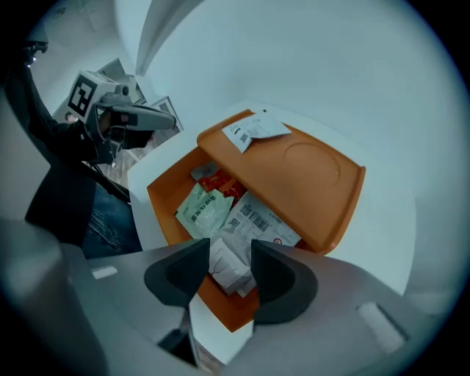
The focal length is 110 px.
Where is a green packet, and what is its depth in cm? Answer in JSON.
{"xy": [205, 208], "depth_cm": 17.4}
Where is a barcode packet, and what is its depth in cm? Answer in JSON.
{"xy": [261, 219], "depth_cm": 15.1}
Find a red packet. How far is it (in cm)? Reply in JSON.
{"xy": [214, 181], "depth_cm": 20.2}
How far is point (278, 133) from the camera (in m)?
0.15
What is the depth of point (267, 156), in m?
0.14
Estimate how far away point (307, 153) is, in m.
0.14
